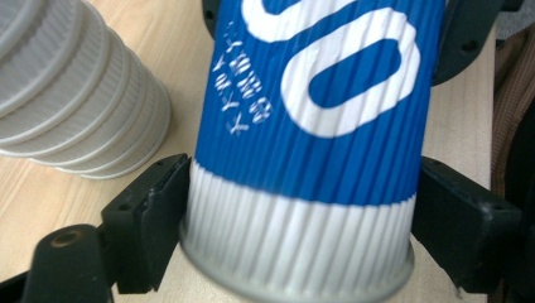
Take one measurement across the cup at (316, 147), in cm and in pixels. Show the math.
Actual size ≈ 5.1 cm
Edges: (198, 133), (418, 159)
Apparent size = √((418 − 198)² + (159 − 133)²) = 222 px
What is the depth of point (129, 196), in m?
0.070
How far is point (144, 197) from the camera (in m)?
0.068
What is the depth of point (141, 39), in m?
0.199
